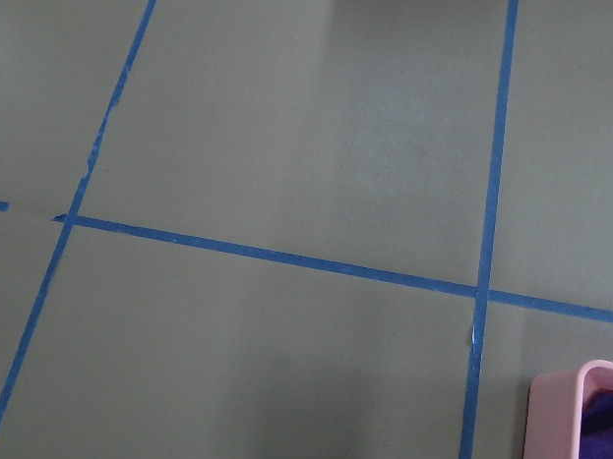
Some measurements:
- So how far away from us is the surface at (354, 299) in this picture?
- 41 cm
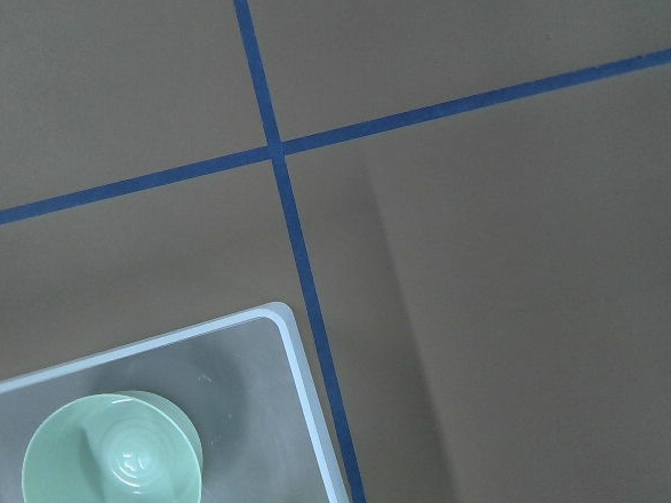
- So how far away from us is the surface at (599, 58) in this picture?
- 37 cm
